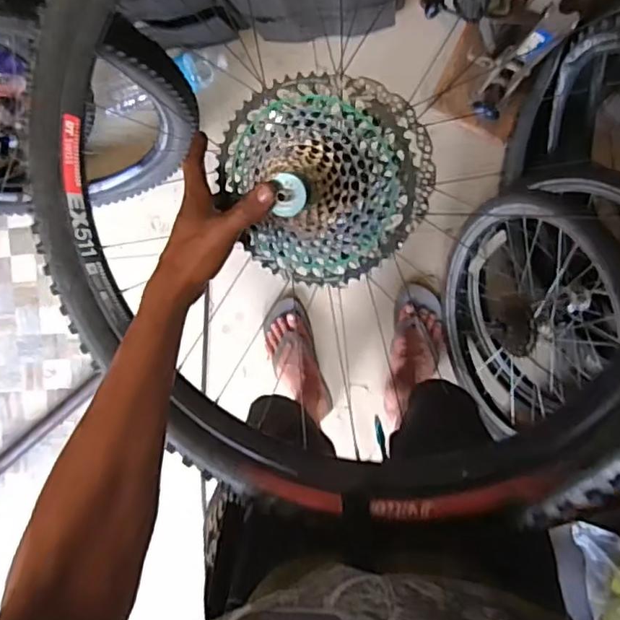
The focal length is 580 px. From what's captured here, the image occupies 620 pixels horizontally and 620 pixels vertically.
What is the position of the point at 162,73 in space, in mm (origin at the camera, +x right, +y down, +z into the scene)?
(-249, -398, 905)

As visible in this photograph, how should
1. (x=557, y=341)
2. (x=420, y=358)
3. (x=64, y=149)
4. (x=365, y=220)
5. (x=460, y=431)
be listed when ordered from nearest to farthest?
(x=365, y=220), (x=64, y=149), (x=460, y=431), (x=557, y=341), (x=420, y=358)

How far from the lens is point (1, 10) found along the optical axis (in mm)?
719

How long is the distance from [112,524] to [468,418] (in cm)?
63.7

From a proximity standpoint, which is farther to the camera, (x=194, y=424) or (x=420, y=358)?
(x=420, y=358)

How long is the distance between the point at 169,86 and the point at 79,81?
35.1cm

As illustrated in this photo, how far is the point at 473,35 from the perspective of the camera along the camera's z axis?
1.104 m

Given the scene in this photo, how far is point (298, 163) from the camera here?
19.17 inches

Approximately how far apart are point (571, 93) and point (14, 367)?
1.395 m

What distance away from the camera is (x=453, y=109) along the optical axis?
3.886 feet

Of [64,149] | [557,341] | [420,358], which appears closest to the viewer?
[64,149]

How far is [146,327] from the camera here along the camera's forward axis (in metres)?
0.481

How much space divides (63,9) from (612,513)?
3.419ft

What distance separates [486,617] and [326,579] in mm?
97

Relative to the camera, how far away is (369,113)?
484mm

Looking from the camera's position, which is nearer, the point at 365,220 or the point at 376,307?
the point at 365,220

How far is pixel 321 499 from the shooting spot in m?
0.651

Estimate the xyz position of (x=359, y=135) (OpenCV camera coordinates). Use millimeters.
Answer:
(43, -155, 488)

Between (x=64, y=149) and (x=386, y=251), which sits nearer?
(x=386, y=251)

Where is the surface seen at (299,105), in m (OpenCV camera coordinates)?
(-0.010, -0.187, 0.498)

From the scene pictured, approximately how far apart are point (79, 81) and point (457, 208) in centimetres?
87.5

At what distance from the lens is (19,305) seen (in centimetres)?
141.0

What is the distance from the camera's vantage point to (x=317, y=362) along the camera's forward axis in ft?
4.453
